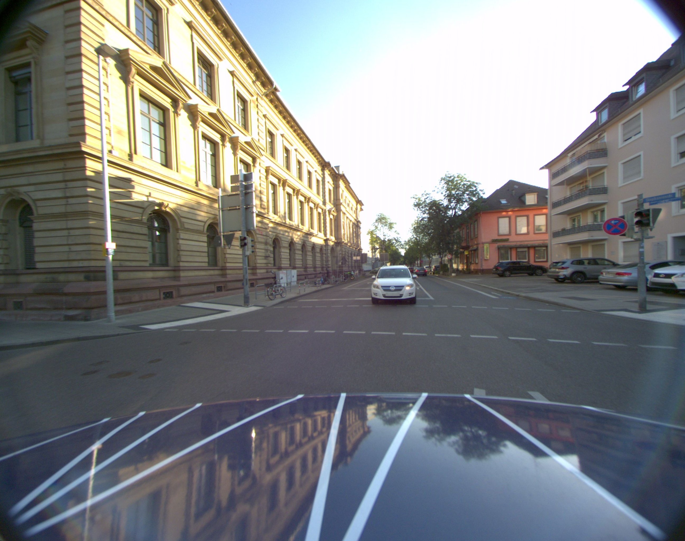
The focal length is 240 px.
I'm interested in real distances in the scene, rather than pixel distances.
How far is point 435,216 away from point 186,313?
29.3m

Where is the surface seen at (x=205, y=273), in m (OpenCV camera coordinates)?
(-7.33, 0.02, 12.74)

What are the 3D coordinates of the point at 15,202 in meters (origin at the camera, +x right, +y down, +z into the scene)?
(-11.56, -2.49, 8.48)

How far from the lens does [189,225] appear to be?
39.3 ft

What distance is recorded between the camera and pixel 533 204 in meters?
30.3

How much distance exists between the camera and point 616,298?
1005 cm

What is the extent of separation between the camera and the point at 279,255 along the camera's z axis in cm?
2175

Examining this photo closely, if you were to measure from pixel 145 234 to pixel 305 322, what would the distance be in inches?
309

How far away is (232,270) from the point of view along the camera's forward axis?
14820mm

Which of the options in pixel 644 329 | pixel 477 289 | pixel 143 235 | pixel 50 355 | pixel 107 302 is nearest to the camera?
pixel 50 355

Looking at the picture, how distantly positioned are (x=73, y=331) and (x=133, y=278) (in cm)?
260

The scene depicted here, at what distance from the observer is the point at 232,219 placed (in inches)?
452

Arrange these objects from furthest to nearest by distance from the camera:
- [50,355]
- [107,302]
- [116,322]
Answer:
[116,322]
[107,302]
[50,355]

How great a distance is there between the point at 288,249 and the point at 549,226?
26.4 m

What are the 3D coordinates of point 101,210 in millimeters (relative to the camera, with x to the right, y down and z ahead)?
(-7914, -2044, 7866)

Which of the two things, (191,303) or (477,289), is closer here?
(191,303)

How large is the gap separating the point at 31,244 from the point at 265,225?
11345 millimetres

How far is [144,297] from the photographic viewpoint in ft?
31.6

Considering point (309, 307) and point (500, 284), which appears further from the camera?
point (500, 284)

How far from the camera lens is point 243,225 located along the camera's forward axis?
36.6 feet

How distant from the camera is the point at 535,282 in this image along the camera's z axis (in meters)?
18.1

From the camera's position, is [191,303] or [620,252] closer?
[191,303]

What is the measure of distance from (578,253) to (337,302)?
22.5 metres
